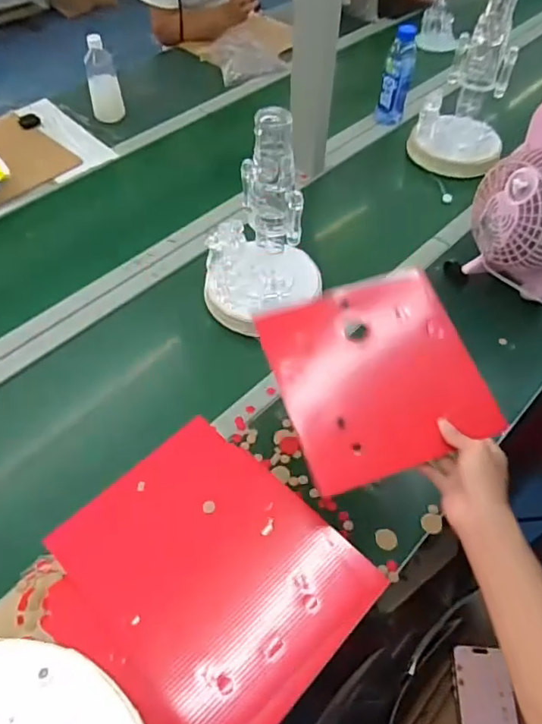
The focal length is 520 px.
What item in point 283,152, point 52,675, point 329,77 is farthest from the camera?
point 329,77

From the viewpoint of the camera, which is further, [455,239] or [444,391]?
[455,239]

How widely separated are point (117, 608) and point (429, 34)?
181.5 centimetres

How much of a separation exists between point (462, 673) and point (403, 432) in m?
0.362

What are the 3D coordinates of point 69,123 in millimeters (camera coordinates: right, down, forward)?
(-494, -583, 1291)

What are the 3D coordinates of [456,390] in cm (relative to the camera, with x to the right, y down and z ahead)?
(20.9, 3.2, 59.3)

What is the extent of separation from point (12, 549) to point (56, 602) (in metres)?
0.428

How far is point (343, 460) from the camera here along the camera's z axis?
556 mm

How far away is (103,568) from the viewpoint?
54.9cm

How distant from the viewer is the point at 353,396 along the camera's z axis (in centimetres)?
57.9

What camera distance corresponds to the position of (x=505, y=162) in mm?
904

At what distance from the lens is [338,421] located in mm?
569

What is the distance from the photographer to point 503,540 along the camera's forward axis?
463mm

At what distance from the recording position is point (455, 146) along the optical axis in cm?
121.2

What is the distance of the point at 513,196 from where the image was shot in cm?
86.7

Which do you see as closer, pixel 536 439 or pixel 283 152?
pixel 283 152

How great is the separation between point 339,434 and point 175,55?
1.421 meters

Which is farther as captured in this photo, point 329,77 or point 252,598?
point 329,77

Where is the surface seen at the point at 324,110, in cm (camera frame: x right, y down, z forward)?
(11.0, -52.0, 109.8)

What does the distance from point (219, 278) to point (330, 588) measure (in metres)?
0.549

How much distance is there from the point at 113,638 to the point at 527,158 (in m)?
0.913

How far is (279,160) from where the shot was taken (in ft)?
2.519

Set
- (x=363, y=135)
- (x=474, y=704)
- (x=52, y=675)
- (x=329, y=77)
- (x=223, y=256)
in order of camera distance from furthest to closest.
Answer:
(x=363, y=135), (x=329, y=77), (x=223, y=256), (x=474, y=704), (x=52, y=675)
